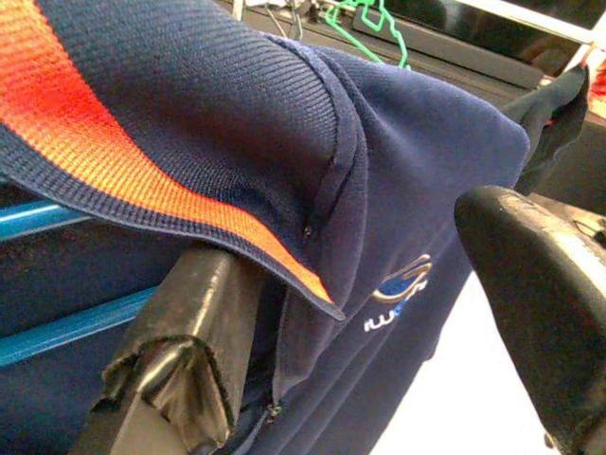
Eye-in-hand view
When the spot at pixel 238,123 and the spot at pixel 299,325 are compared by distance to the camera, the closer is the spot at pixel 238,123.
Comparing the spot at pixel 36,296 with the spot at pixel 183,54, the nearer to the camera is the spot at pixel 183,54.
The real-world distance between the spot at pixel 238,123 and the spot at pixel 110,45 is approximately 0.025 m.
The range offset of the spot at pixel 349,154 beyond the spot at pixel 198,61 is 0.024 m.
The spot at pixel 110,45 has a depth from the camera of 0.062 m.
The segment joining the spot at pixel 349,154 and the spot at pixel 299,325 has a length of 0.055 m.
